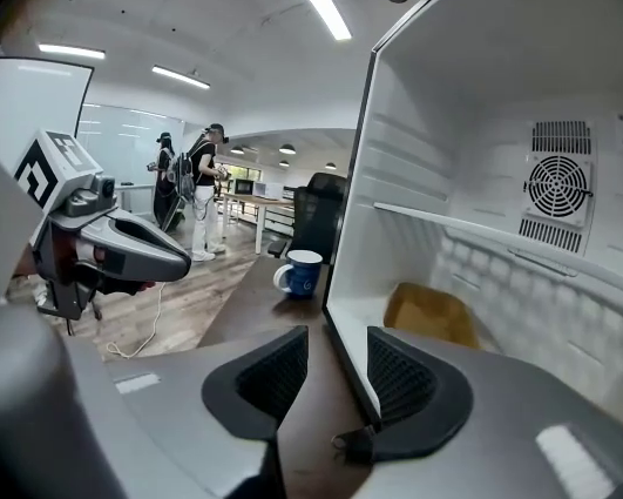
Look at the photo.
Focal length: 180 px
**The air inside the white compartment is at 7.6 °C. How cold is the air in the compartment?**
7.6 °C

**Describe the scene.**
A gripper is beside an open white compartment with a shelf, a fan vent and a brown object inside. A blue mug with a white handle stands on the brown surface next to it. Behind are a bright room with a wooden floor, a black office chair, tables and two people standing in dark tops and caps.

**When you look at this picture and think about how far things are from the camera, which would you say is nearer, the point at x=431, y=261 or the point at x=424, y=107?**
point at x=424, y=107

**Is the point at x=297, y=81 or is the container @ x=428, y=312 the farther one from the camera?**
point at x=297, y=81

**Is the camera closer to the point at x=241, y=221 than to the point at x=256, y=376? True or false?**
false

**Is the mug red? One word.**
No

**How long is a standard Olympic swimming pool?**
An Olympic swimming pool is 50 metres long.

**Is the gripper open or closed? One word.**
Open

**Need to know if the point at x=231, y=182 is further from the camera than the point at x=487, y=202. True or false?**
true

